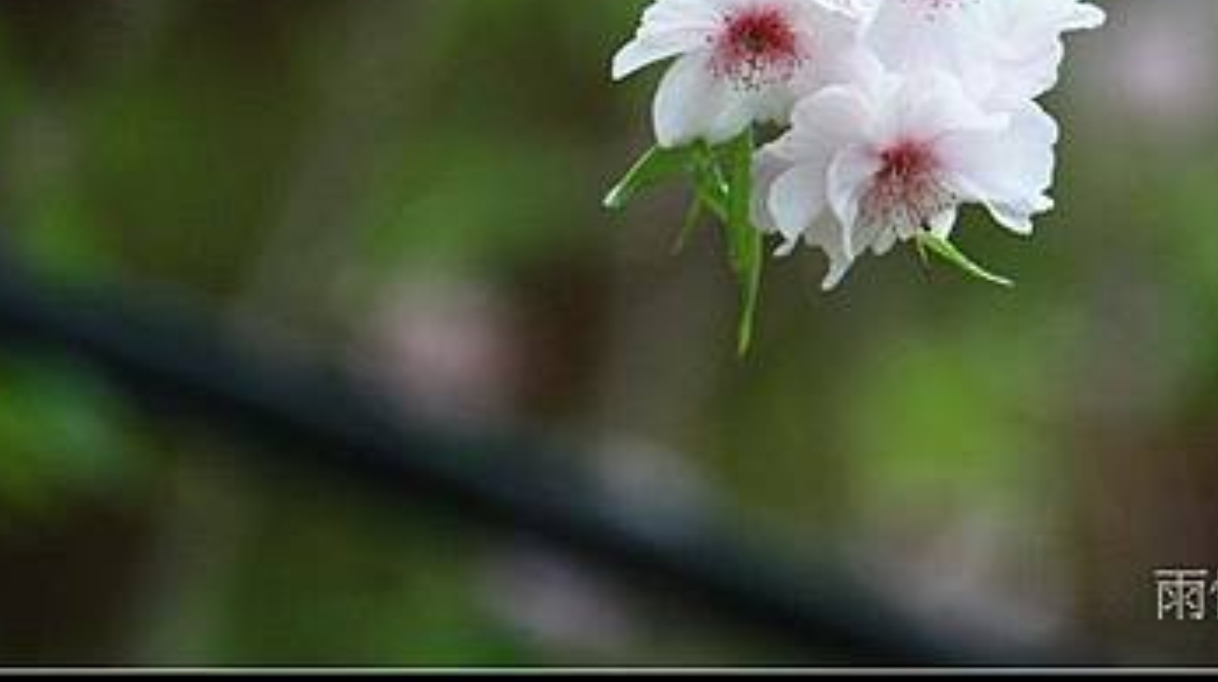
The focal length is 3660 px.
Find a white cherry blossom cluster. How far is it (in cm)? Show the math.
Pixel: (876, 61)
Edges: (656, 127), (1097, 8)
Size in the image = √((1097 − 656)² + (127 − 8)²) = 457 px
Real size ≈ 6.4 cm
Depth = focal length × real size / size in the image = 3660 × 6.4 / 457 = 51.3 cm
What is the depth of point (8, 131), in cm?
110.2
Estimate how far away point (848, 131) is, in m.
0.515
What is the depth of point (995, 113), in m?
0.510
